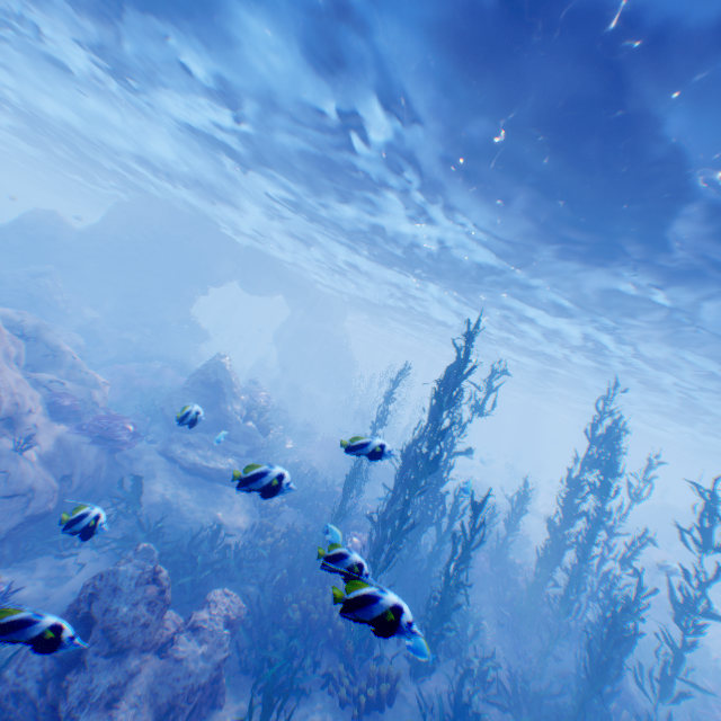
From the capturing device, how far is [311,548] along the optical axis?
39.3ft

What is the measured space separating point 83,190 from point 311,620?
154ft

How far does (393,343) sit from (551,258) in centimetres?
4458

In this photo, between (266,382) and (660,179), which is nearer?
(660,179)

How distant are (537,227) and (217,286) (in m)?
26.1

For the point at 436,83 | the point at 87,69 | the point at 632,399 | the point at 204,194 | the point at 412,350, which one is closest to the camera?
the point at 436,83

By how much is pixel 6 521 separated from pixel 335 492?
10393 millimetres

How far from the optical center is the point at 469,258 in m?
15.5

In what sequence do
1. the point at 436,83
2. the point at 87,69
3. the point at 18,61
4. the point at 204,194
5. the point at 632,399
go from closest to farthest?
the point at 436,83 → the point at 87,69 → the point at 18,61 → the point at 204,194 → the point at 632,399

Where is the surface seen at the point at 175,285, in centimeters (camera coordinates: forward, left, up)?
(2944, 1513, 612)

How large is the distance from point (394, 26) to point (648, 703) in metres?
20.0

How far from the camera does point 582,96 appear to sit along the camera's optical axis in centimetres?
668

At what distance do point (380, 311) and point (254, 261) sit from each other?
12626 millimetres

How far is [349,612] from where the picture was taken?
7.43 ft

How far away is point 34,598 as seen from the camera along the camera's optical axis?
7.64 metres

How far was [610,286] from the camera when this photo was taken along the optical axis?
1298 cm

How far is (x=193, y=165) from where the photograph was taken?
18000 mm

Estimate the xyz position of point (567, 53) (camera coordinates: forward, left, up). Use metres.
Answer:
(6.09, -3.49, 5.18)

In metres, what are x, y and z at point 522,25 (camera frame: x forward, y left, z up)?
(5.95, -2.67, 5.53)

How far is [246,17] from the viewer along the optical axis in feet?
26.4

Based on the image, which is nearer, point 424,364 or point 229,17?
point 229,17

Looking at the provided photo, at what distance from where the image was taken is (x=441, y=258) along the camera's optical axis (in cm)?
1673

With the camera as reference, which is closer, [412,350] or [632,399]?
[632,399]
